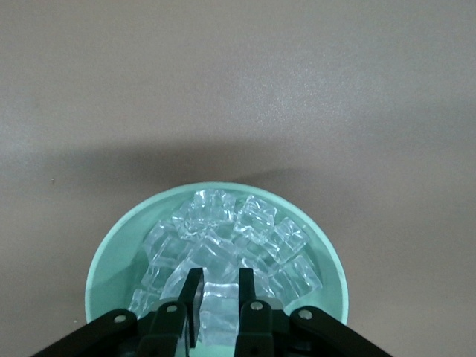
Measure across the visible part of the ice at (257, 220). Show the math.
Real span: about 2.1 cm
Opposite edges: (239, 210), (271, 228)
Span in the image = sqrt((271 - 239)^2 + (228 - 210)^2) = 37 px
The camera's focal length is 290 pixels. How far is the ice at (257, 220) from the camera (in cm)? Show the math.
Distance from the camera = focal length * real span / span in the image = 290 * 2.1 / 37 = 16.5 cm
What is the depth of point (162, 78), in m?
0.18
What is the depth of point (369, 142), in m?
0.19
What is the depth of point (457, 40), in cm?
17.6
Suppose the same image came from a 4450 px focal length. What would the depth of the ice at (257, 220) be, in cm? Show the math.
Distance from the camera = focal length * real span / span in the image = 4450 * 2.1 / 37 = 252.6 cm
